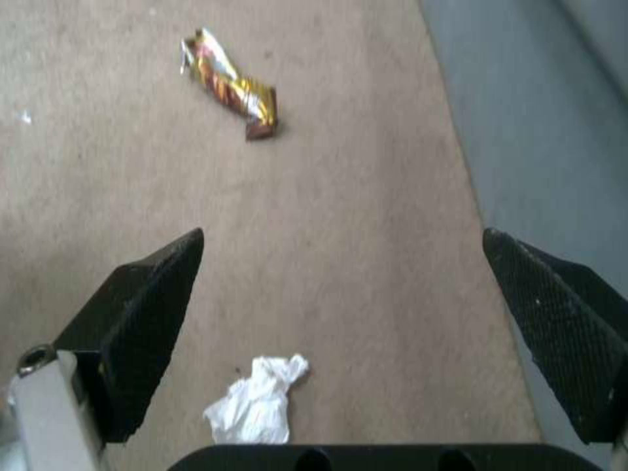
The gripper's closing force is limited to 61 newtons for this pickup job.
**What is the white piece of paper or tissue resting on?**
It is resting on the brownish, carpet-like surface.

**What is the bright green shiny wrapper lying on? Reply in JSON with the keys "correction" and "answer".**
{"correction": "The shiny wrapper is gold and reddish-brown, not green", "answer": "a brownish, carpet-like surface"}

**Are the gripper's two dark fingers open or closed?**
Open, spread apart

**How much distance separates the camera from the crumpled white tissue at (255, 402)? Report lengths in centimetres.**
25.5 cm

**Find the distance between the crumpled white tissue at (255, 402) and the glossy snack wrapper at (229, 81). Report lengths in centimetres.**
31.6 cm

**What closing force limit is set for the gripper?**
The gripper's closing force is limited to 61 newtons.

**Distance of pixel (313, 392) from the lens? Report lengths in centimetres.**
27.7 cm

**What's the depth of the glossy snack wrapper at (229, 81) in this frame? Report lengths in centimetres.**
42.8 cm

